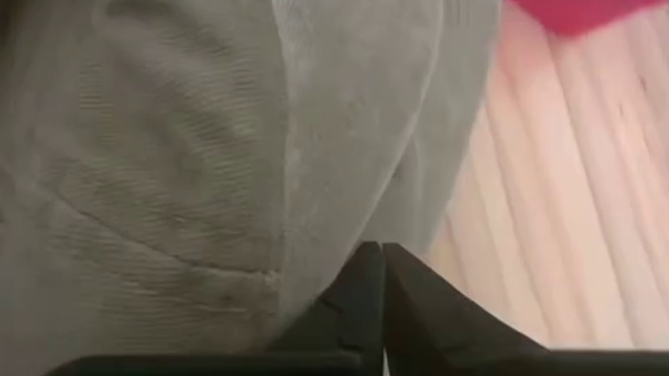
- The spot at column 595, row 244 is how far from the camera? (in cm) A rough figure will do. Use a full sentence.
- From the lens, the spot at column 595, row 244 is about 24 centimeters away.
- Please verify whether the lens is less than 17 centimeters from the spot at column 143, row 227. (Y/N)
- Y
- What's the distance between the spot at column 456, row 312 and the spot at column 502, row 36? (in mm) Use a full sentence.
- A string stretched from the spot at column 456, row 312 to the spot at column 502, row 36 would measure 218 millimeters.
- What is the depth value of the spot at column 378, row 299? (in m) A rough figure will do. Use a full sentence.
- In this image, the depth of the spot at column 378, row 299 is roughly 0.07 meters.
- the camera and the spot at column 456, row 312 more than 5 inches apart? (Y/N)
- N
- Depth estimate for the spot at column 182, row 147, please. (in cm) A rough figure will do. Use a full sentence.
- The depth of the spot at column 182, row 147 is 8 centimeters.
